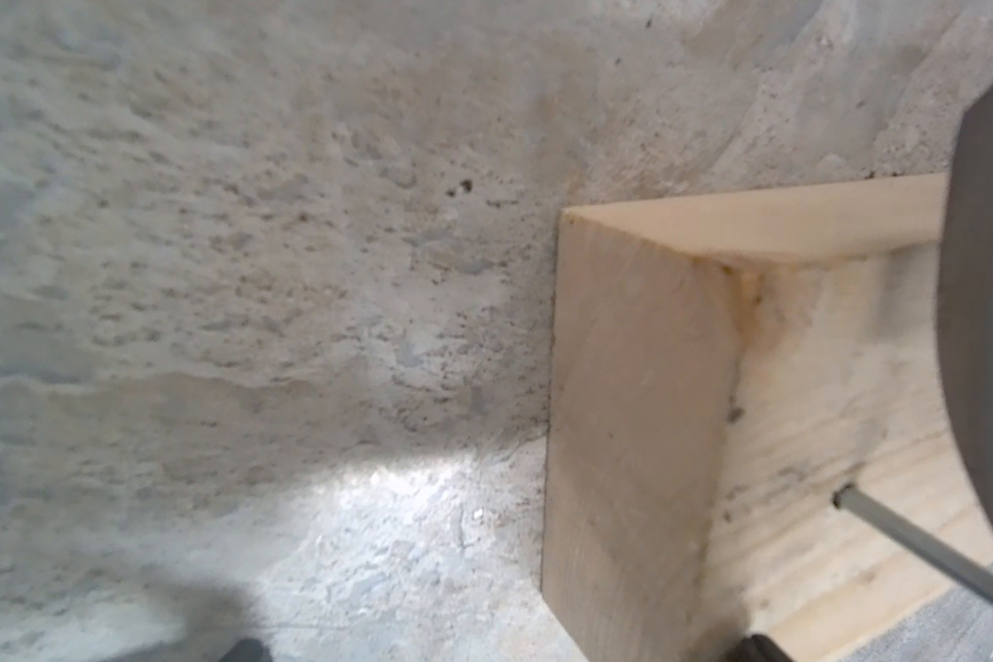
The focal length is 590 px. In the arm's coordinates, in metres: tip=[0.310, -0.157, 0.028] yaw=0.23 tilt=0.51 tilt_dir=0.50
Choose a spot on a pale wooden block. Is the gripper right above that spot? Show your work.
Pale wooden block: pixel (635, 462)
Spot straight below the gripper: (454, 573)
Gap right in the picture ≈ 0.019 m
Gap up in the picture ≈ 0.030 m
Picture right, in the arm's axes = (cos(yaw), sin(yaw)) = (cos(0.23), sin(0.23)) = (0.974, 0.228)
Picture up, in the arm's axes = (-sin(yaw), cos(yaw)) = (-0.228, 0.974)
Move = gap right * picture right + gap up * picture up = 0.019 * (0.974, 0.228) + 0.030 * (-0.228, 0.974) = (0.012, 0.034) m
New position = tip + move = (0.310, -0.157) + (0.012, 0.034) = (0.322, -0.123) m
Length of the move = sqrt(0.012^2 + 0.034^2) = 0.036 m
Lined up (within 0.02 m)? 0.036 >= 0.02, so no
